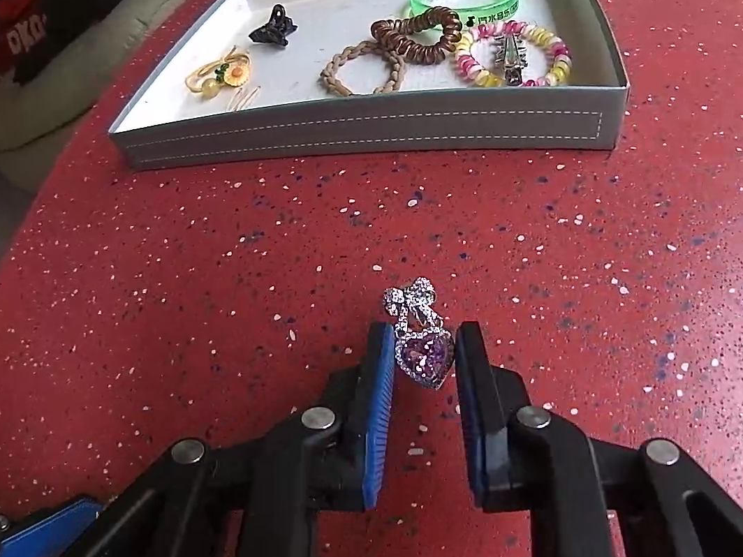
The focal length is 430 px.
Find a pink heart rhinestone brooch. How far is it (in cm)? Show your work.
Position in the image: (423, 352)
Opposite edges: (410, 286), (432, 388)
Apparent size = √((432 − 410)² + (388 − 286)²) = 104 px
Real size ≈ 3.2 cm
Depth = focal length × real size ÷ apparent size = 430 × 3.2 ÷ 104 = 13.2 cm
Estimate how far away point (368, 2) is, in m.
0.306
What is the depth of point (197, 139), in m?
0.211
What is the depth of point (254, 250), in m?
0.188
